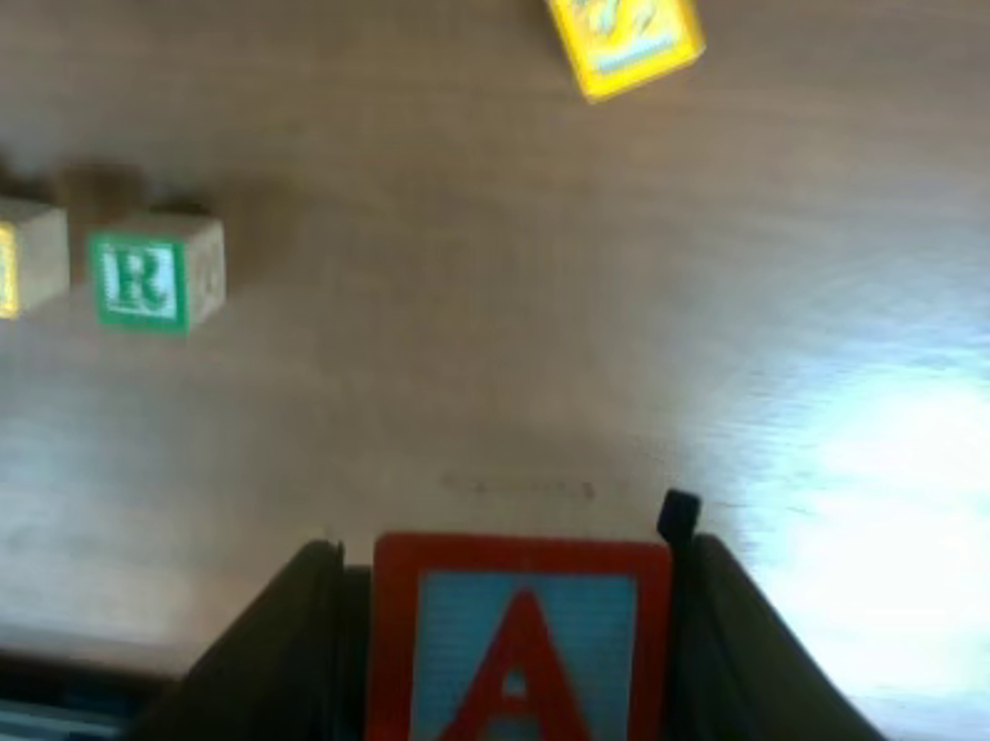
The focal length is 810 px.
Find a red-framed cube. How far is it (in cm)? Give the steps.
Position in the image: (521, 620)
Opposite edges: (373, 635), (664, 648)
Size in the image = √((664 − 373)² + (648 − 635)²) = 291 px
Physical size ≈ 2.7 cm
Distance from the camera = focal length × physical size / size in the image = 810 × 2.7 / 291 = 7.5 cm
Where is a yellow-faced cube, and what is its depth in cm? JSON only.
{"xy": [620, 6], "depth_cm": 20.6}
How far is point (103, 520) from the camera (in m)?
0.31
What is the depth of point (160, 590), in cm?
32.1
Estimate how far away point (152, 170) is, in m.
0.27
